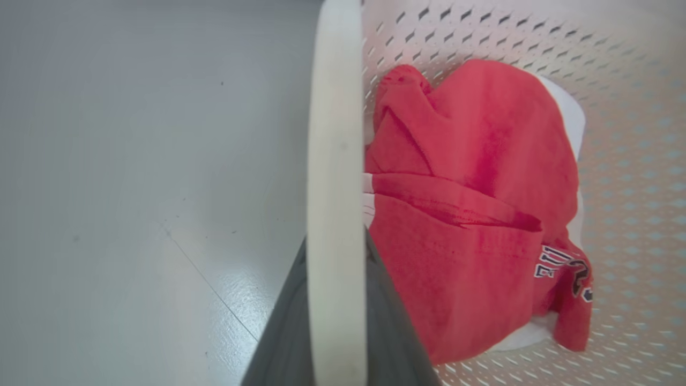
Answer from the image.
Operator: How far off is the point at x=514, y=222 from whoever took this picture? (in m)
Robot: The depth is 0.167 metres.
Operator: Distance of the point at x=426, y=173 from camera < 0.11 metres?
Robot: No.
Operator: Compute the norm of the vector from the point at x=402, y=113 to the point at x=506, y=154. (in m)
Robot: Around 0.074 metres.
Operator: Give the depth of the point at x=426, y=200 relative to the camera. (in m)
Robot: Approximately 0.148 metres.
